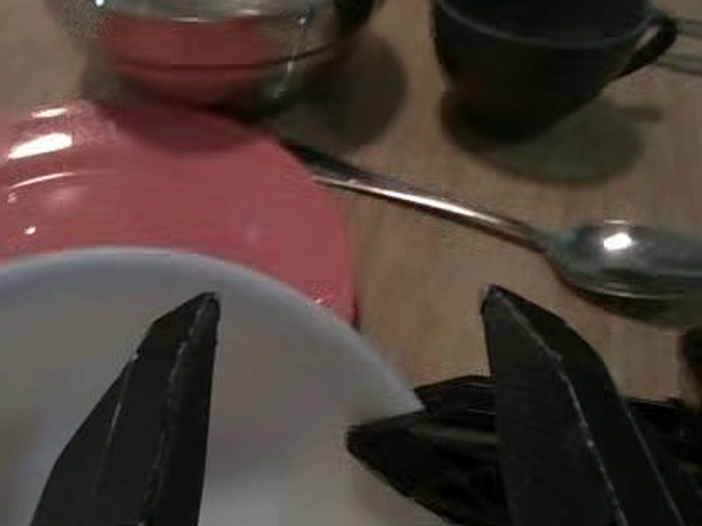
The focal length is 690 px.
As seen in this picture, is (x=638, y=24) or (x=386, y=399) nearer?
(x=386, y=399)

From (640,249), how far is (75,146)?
0.219m

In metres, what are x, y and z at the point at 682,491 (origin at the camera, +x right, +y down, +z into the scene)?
(0.032, 0.022, 0.073)

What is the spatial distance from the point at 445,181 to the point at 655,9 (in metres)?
0.108

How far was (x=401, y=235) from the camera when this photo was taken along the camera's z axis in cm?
27.5

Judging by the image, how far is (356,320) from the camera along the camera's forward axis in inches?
9.56

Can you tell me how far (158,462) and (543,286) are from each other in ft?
0.697

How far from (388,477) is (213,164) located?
0.168 metres

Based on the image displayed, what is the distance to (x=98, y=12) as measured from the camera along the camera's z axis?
0.794ft

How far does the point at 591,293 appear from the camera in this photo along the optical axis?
26.2 cm

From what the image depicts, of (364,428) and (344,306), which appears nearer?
(364,428)

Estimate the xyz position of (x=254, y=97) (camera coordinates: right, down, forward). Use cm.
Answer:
(-4.0, -7.0, 28.9)

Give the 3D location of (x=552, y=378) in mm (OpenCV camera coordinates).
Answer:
(24, 14, 86)

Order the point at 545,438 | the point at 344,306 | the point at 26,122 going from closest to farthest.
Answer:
the point at 545,438, the point at 344,306, the point at 26,122

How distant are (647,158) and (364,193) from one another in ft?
0.436

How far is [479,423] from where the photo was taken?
14.3 centimetres

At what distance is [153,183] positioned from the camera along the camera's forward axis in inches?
10.58

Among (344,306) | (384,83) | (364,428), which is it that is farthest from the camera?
(384,83)

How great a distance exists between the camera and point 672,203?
30.4 centimetres

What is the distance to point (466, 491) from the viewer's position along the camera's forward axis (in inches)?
5.32

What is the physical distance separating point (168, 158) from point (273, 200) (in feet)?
0.163

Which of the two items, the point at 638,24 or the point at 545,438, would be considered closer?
the point at 545,438

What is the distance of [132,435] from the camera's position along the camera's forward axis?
7.2cm
